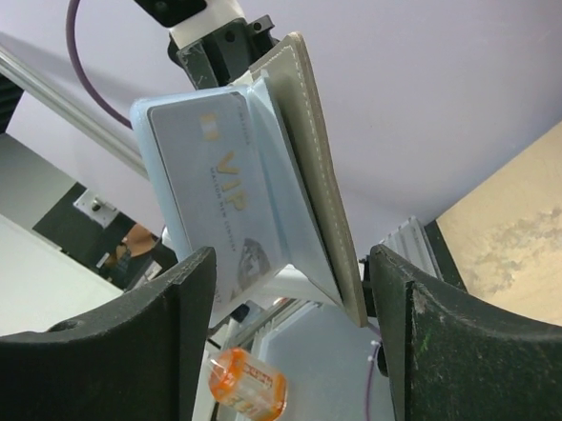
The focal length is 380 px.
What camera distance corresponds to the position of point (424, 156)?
72.3cm

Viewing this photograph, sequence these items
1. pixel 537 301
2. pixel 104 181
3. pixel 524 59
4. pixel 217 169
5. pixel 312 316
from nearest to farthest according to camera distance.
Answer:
1. pixel 217 169
2. pixel 537 301
3. pixel 524 59
4. pixel 312 316
5. pixel 104 181

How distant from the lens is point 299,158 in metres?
0.17

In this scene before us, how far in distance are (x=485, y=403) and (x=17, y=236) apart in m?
3.53

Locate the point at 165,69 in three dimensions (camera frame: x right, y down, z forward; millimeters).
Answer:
(-216, -265, 705)

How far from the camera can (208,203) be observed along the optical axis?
17.1 cm

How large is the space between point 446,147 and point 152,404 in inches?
28.75

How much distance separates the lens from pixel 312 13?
0.62m

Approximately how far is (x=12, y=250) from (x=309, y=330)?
2830 mm

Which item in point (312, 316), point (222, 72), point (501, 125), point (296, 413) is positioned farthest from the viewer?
point (312, 316)

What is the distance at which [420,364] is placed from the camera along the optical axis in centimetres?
8.9

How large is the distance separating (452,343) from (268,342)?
3.298 feet

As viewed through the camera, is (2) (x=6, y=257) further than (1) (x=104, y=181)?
Yes

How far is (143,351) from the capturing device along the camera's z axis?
0.08 m

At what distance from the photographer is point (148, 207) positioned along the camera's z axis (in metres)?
1.11

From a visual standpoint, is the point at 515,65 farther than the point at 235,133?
Yes

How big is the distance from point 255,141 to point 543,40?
63.8 cm

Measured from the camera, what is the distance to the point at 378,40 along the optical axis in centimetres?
62.5

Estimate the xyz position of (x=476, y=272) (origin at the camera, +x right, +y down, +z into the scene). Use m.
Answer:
(0.307, 0.098, 0.574)

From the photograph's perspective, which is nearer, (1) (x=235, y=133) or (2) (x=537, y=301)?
(1) (x=235, y=133)

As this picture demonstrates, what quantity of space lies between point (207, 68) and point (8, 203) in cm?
347.6

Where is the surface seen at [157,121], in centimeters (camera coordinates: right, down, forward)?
(-4.9, -3.6, 15.2)

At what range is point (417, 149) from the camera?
71.6 centimetres
